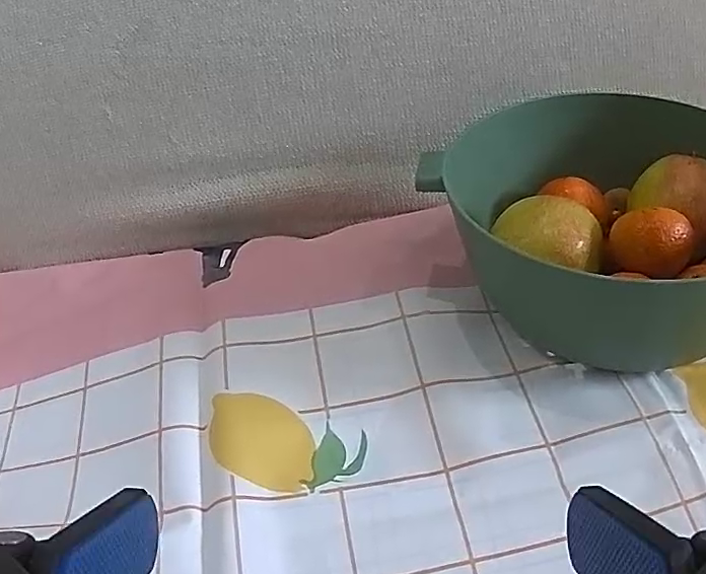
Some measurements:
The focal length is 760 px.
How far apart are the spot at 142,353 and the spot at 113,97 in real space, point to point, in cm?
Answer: From the spot at 142,353 to the spot at 113,97 it is 18.1cm.
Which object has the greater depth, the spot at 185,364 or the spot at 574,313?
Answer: Comparing the spot at 185,364 with the spot at 574,313, the object at greater depth is the spot at 185,364.
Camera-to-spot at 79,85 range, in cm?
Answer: The depth of the spot at 79,85 is 47.1cm.
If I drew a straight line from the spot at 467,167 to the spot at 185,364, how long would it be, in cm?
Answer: The estimated distance from the spot at 185,364 to the spot at 467,167 is 18.6cm.
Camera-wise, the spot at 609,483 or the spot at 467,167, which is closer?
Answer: Between the spot at 609,483 and the spot at 467,167, the lens is nearest to the spot at 609,483.
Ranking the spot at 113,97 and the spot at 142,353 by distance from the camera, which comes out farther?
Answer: Between the spot at 113,97 and the spot at 142,353, the one lying at greater depth is the spot at 113,97.
